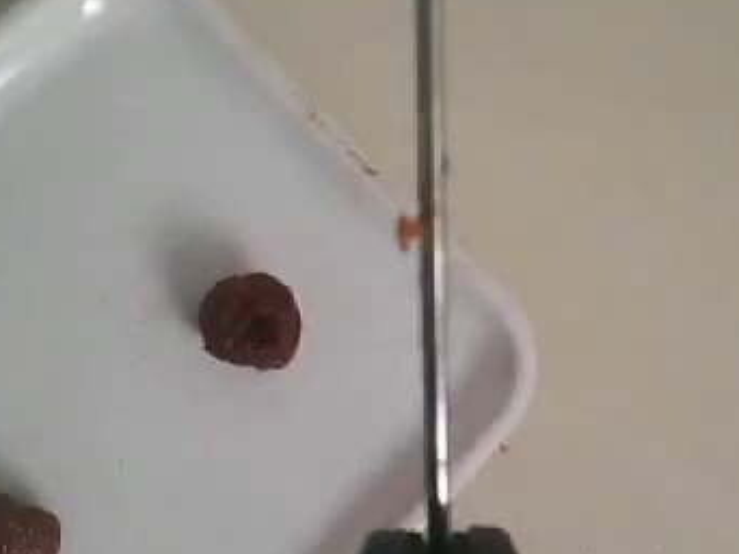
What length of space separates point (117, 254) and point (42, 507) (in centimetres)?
7.5

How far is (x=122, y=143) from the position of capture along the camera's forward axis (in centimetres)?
32.4

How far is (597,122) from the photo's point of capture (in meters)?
0.345

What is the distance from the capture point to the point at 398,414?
0.319 m

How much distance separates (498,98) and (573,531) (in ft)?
0.452

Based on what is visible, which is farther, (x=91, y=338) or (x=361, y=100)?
(x=361, y=100)

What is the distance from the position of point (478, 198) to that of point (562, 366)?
59 mm

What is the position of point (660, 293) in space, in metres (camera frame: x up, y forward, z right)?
(-0.005, 0.337, 0.093)

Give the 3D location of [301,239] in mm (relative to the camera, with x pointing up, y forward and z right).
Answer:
(11, 325, -21)

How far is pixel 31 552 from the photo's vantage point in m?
0.288

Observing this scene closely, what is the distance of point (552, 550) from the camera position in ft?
1.041

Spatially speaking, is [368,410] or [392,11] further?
[392,11]

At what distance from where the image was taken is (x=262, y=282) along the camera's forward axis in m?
0.303

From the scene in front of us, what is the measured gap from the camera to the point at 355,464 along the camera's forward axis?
31.4cm

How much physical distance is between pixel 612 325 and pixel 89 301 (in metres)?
0.159

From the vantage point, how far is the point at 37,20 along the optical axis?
0.322 meters

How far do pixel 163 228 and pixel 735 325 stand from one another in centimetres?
18.2

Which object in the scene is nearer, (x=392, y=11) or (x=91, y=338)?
(x=91, y=338)

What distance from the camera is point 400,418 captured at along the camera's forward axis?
12.54 inches

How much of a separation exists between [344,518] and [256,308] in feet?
0.222

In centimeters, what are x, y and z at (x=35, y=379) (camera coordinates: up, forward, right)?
(-2.9, 30.9, -9.5)
